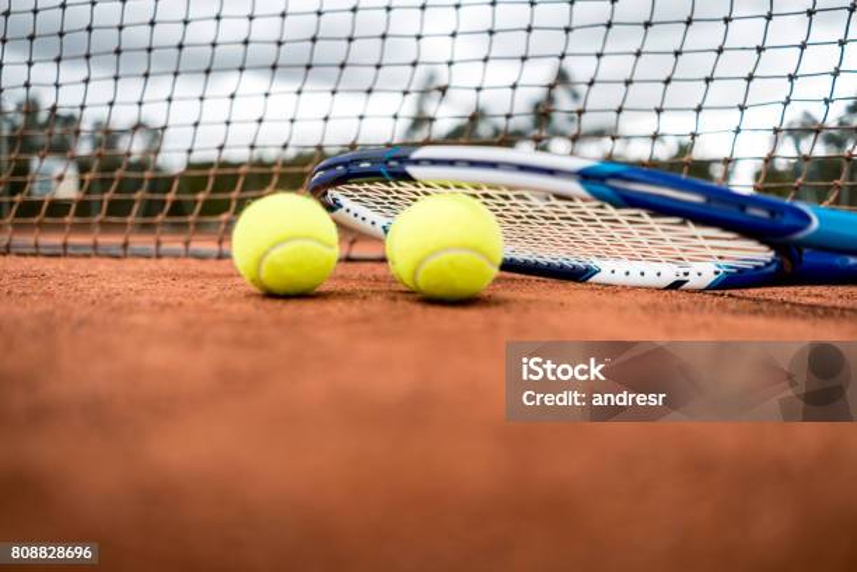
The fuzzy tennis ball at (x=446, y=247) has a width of 6.7 cm.
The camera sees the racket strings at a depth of 63.2 cm.
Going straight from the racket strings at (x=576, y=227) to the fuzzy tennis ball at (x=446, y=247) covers 11.4 cm.
